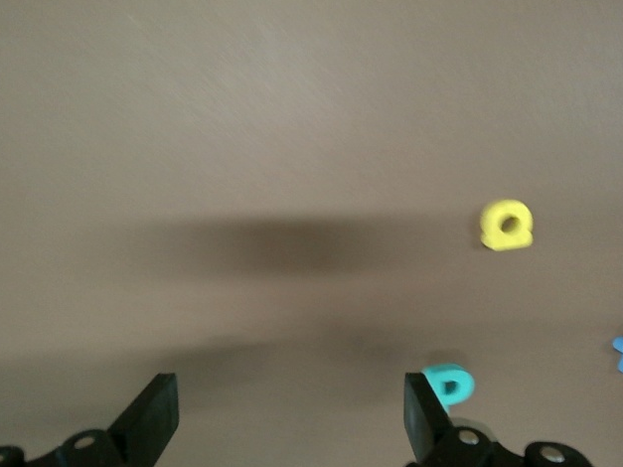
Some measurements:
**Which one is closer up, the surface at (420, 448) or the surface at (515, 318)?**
The surface at (420, 448).

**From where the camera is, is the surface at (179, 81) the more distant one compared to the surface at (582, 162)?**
No.

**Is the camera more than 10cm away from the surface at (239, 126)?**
Yes.

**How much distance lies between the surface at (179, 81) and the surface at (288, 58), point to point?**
5.3cm.

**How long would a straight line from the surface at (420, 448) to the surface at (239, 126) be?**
15.4cm.

